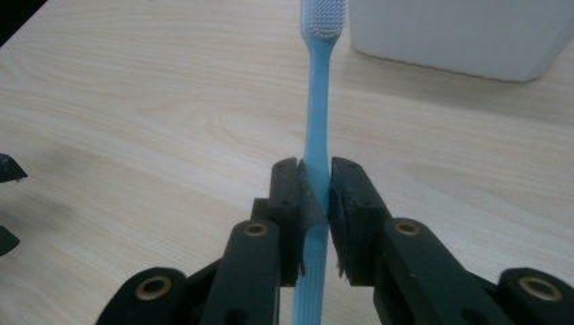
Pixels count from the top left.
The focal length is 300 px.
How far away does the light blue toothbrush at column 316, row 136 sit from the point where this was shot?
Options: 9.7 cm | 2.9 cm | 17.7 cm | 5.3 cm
9.7 cm
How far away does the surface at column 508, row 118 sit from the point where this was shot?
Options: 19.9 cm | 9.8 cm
19.9 cm
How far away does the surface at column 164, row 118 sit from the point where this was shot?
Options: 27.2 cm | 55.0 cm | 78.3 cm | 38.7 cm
27.2 cm
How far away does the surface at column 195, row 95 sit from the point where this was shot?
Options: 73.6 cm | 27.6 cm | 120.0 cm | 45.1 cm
27.6 cm
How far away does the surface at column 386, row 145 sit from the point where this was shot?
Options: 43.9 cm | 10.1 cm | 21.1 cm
21.1 cm
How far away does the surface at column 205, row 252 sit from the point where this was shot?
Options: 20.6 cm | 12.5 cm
20.6 cm
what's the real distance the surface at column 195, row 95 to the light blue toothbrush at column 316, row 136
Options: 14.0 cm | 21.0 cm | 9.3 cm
21.0 cm
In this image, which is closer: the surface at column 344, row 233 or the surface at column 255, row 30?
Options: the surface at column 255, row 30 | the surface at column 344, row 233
the surface at column 344, row 233
